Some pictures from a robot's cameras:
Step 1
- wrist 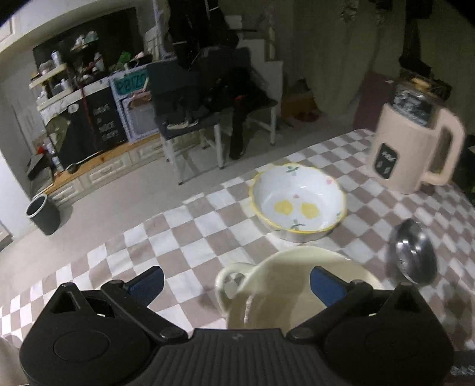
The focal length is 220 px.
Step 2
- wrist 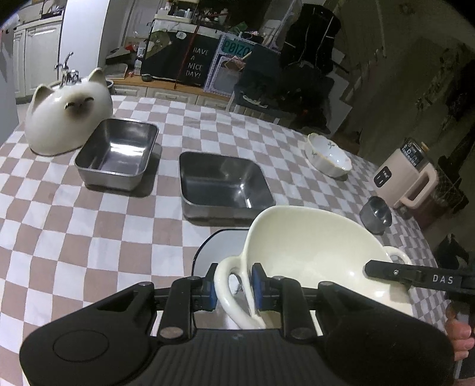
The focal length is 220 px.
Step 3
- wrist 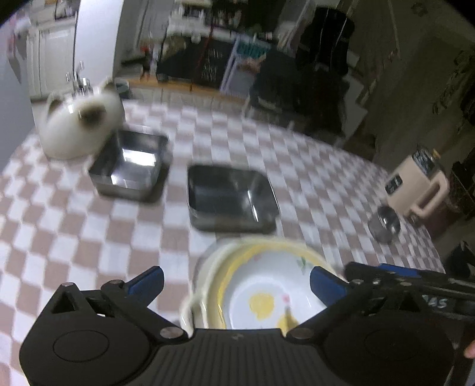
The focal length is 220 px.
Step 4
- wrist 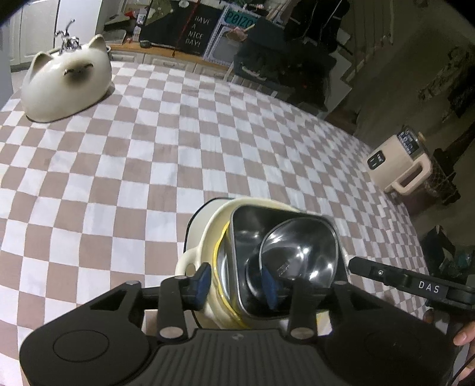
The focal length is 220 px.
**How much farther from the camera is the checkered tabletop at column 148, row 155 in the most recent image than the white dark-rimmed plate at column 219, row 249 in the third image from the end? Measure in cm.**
5.7 cm

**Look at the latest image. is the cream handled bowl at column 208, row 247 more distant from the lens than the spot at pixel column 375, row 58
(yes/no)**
No

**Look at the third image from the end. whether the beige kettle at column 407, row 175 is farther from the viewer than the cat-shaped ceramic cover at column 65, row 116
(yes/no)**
Yes

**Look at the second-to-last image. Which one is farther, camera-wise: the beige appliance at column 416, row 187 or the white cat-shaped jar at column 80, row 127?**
The beige appliance

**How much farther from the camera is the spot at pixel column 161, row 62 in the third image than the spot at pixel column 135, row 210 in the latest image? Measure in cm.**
130.8 cm

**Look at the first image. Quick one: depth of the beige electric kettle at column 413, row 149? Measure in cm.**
Approximately 29.7 cm

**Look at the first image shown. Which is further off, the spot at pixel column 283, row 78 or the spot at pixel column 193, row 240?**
The spot at pixel column 283, row 78

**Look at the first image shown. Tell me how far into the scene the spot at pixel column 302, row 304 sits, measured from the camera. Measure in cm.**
Approximately 24.6 cm

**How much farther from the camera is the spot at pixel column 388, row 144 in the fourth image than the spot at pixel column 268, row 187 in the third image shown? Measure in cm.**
20.6 cm

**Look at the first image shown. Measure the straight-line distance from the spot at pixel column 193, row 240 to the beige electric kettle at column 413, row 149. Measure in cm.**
Approximately 41.8 cm

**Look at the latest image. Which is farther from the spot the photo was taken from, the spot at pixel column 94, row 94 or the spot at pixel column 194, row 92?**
The spot at pixel column 194, row 92

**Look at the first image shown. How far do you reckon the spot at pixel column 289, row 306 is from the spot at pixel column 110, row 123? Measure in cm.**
Approximately 177.6 cm

